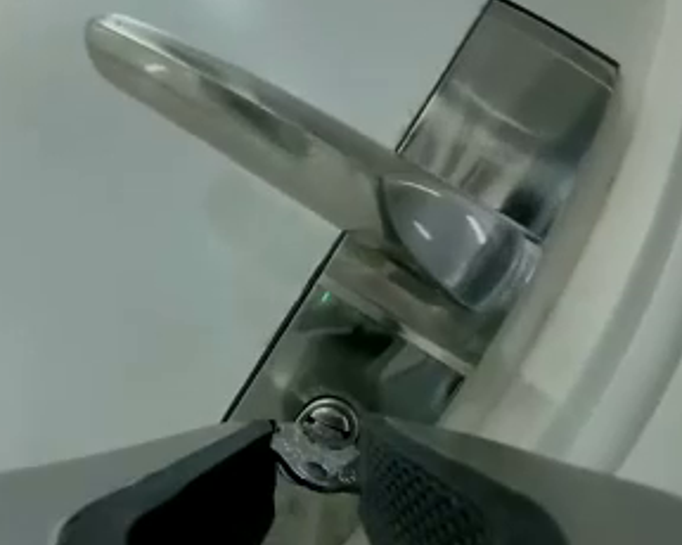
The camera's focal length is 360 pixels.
How far into the scene is the surface at 297,228, counting from the camera? Give it in metres. -> 0.139 metres.
Give me the direct distance from the lever handle at 264,129 to the surface at 15,382. Give it in metres. -> 0.198 metres.
camera to the lever handle at 264,129 distance pls
Give it in metres. -> 0.074 metres.
Check whether the distance from the camera to the surface at 183,60 is below 0.1 metres. -> Yes.
Compute the depth of the surface at 344,295 in camera coordinates. Give it in metres. -> 0.130 metres.
Determine whether the surface at 332,522 or the surface at 27,249 is closer to the camera. -> The surface at 332,522.
